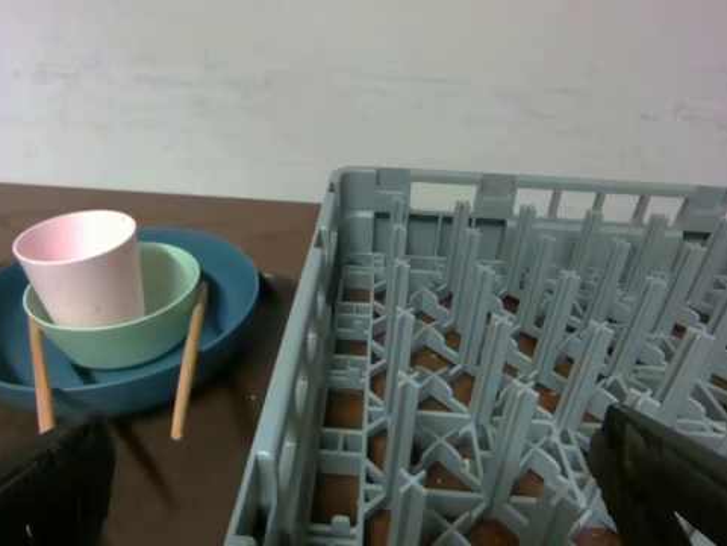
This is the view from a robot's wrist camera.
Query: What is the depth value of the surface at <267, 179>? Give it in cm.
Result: Approximately 61.1 cm.
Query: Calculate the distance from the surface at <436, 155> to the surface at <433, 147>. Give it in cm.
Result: Straight line: 1.0 cm.
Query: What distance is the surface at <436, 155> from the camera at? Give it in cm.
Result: Roughly 59.2 cm.
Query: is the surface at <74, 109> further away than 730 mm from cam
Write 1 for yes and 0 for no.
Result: 0
